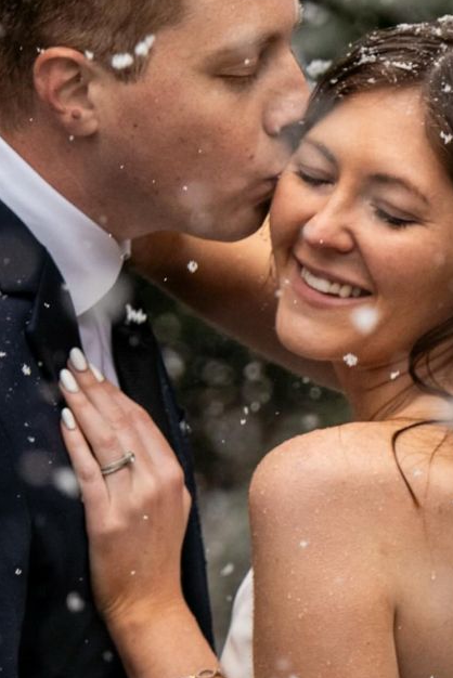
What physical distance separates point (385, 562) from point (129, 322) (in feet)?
2.95

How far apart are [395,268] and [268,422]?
3.67m

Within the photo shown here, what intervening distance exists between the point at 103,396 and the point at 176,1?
71 centimetres

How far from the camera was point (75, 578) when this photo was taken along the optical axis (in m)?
2.77

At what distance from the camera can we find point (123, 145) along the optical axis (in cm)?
290

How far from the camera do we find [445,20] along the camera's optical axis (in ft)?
9.31

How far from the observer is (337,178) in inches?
109

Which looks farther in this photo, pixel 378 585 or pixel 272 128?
pixel 272 128

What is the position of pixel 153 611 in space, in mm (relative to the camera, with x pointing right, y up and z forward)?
(-126, -470, 2847)

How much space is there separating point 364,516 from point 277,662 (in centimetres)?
27

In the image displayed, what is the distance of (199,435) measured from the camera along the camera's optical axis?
612 centimetres

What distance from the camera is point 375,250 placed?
106 inches

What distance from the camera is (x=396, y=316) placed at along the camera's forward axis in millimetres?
2764

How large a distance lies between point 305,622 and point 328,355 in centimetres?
51

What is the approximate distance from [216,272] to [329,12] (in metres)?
1.66

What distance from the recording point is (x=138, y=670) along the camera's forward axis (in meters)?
2.80

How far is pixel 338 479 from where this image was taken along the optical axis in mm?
2513

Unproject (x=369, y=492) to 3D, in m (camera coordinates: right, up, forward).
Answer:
(0.22, -0.23, 2.50)

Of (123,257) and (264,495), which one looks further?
(123,257)

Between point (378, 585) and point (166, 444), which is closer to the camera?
point (378, 585)

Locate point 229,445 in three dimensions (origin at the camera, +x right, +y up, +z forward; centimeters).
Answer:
(1, -41, 633)
